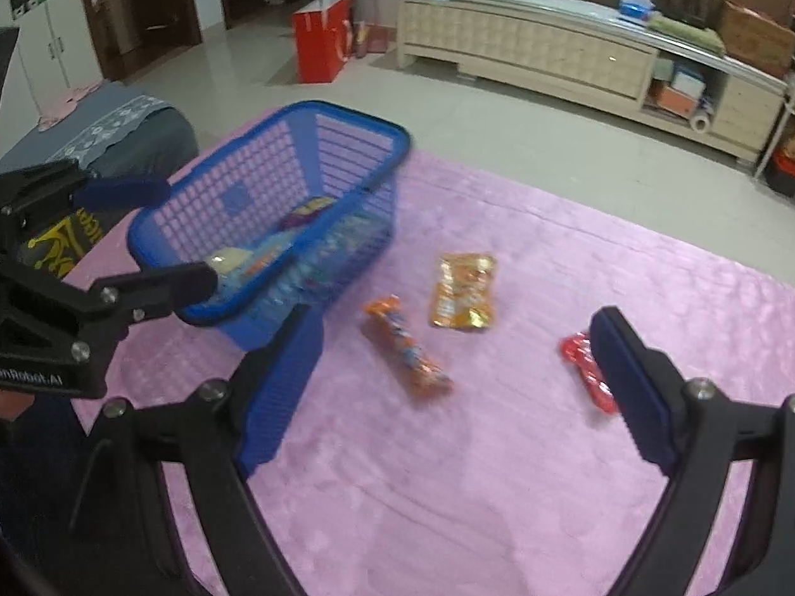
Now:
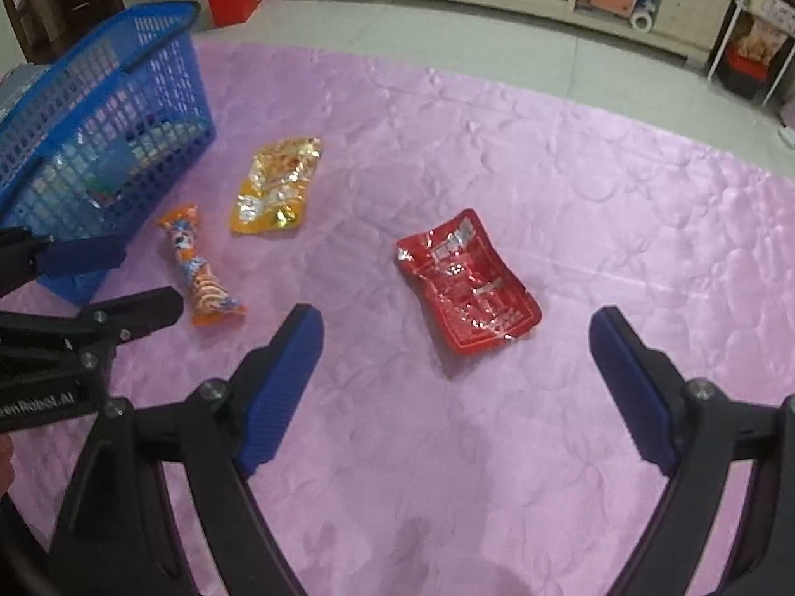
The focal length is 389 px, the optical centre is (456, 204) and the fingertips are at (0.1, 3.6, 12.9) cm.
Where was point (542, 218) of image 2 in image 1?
[647, 327]
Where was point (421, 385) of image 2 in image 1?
[579, 434]
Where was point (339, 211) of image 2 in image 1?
[516, 315]
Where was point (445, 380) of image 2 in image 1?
[593, 430]
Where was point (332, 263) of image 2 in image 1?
[514, 353]
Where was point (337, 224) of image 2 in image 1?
[514, 324]
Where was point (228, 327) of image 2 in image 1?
[439, 396]
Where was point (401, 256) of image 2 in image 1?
[564, 351]
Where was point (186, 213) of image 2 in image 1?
[394, 306]
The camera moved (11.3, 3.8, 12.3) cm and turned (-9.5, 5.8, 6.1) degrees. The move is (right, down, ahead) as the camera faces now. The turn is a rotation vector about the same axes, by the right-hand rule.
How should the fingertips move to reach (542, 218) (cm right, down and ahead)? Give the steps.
Same point in image 1: (647, 327)
Lens distortion: too large to triangulate
Estimated depth ≈ 27.5 cm
Right of the camera = (x - centre x) · depth / focal length = (542 - 456) · 27.5 / 389 = 6.1 cm
Down from the camera = (y - centre y) · depth / focal length = (218 - 204) · 27.5 / 389 = 1.0 cm
Offset = (right, down, depth) - fingertips = (6.1, 1.0, 27.5) - (0.1, 3.6, 12.9) = (6.0, -2.6, 14.6) cm
Between the fingers? no
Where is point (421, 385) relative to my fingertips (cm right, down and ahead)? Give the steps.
Same point in image 1: (579, 434)
Lens distortion: too large to triangulate
Estimated depth ≈ 20.1 cm
Right of the camera ≈ -1.9 cm
Down from the camera ≈ 10.2 cm
Offset = (right, down, depth) - fingertips = (-1.9, 10.2, 20.1) - (0.1, 3.6, 12.9) = (-2.0, 6.6, 7.2) cm
Between the fingers? no
